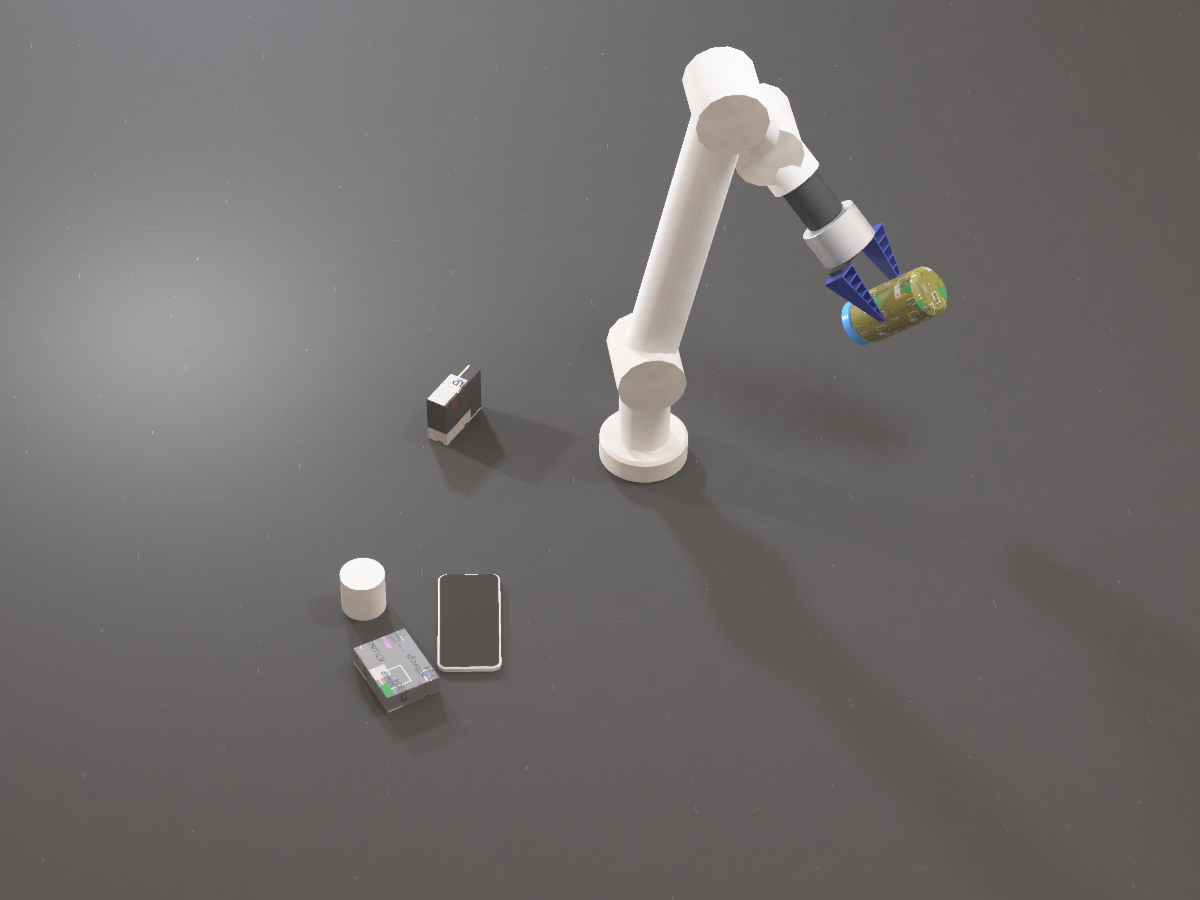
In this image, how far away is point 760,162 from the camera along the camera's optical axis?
3.461 meters

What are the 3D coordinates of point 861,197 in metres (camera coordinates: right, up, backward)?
(0.365, 0.353, -4.056)

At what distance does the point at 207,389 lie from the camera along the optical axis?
12.290 feet

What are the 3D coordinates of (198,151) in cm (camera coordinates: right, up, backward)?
(-56.8, 42.3, -411.1)

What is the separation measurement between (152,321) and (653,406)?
728 mm

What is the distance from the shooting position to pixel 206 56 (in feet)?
14.033

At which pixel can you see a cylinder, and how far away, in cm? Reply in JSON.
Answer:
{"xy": [363, 589], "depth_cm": 341.7}

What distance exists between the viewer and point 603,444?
11.919 feet

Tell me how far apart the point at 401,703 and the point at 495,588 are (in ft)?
0.695

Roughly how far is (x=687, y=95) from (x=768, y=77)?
97.2 centimetres

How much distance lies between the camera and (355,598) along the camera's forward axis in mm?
3428

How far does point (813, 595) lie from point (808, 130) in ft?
3.037

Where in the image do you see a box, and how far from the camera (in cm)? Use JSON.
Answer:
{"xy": [454, 403], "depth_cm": 364.8}

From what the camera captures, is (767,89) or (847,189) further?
(847,189)

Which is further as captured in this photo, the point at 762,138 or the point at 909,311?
the point at 909,311

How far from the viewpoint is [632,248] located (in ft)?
13.015

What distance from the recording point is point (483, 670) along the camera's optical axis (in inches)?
133.56

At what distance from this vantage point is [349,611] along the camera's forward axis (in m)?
3.449

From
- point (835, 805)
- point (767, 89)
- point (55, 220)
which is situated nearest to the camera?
point (835, 805)
